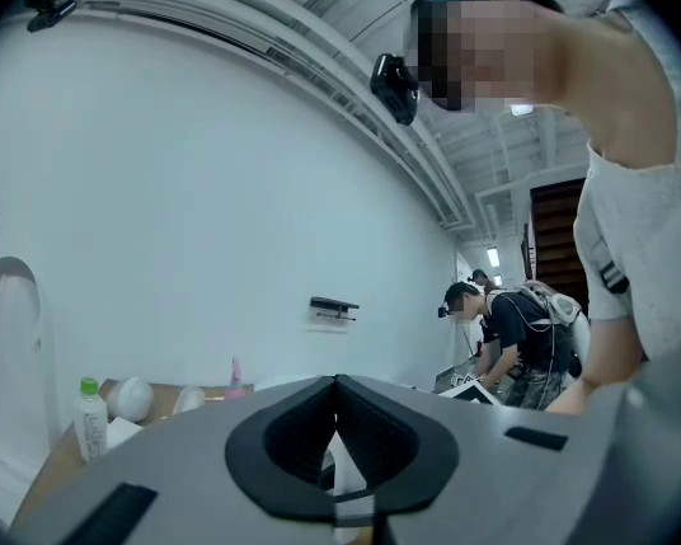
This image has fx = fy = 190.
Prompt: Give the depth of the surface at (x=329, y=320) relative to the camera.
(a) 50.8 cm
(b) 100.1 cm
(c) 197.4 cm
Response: b

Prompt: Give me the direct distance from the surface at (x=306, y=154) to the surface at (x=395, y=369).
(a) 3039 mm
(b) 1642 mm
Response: b

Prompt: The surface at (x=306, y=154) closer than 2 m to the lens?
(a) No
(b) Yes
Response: b

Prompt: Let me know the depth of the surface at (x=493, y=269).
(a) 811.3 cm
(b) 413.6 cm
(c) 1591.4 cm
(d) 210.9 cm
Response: b

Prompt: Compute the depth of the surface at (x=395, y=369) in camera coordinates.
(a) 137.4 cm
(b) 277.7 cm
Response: a

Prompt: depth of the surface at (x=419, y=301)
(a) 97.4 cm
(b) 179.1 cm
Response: b

